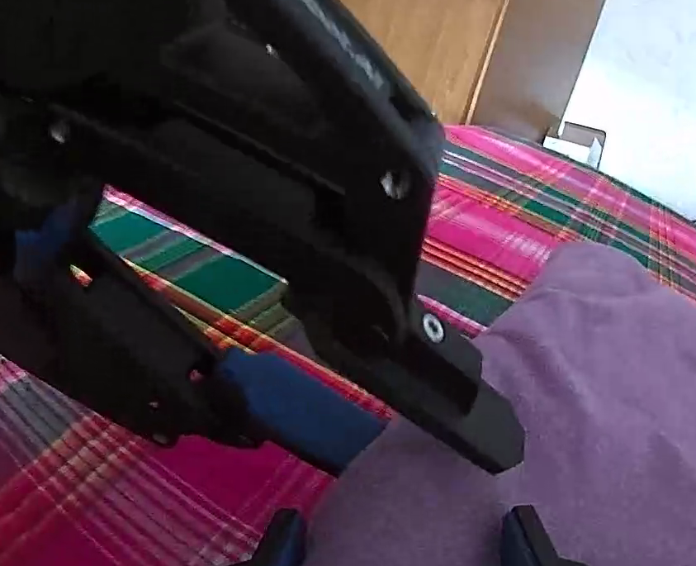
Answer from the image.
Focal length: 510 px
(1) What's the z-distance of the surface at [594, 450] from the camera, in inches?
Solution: That's 5.1 in.
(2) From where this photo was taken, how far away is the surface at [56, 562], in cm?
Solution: I'd say 10.5 cm.
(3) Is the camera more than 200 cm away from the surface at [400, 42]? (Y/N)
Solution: N.
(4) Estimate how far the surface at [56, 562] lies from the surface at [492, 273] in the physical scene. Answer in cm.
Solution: My estimate is 25.3 cm.
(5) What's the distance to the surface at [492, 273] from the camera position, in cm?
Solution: It's roughly 28.3 cm from the lens.
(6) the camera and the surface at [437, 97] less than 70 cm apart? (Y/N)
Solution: N.
